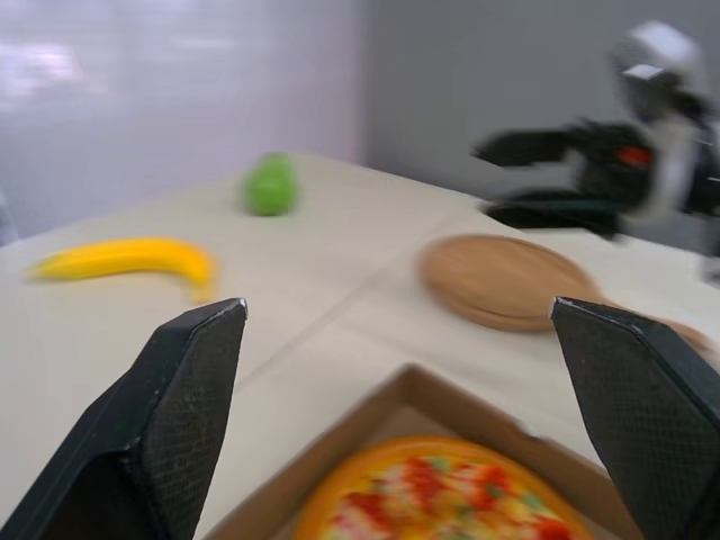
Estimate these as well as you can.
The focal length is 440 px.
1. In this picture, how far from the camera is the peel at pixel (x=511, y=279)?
19.7 inches
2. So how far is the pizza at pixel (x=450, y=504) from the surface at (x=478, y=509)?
0.6 inches
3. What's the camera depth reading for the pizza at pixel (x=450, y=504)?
9.7 inches
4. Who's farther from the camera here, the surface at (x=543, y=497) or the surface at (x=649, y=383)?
The surface at (x=543, y=497)
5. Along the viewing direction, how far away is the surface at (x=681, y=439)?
2.5 inches
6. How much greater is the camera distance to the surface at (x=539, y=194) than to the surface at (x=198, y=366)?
7.8 inches
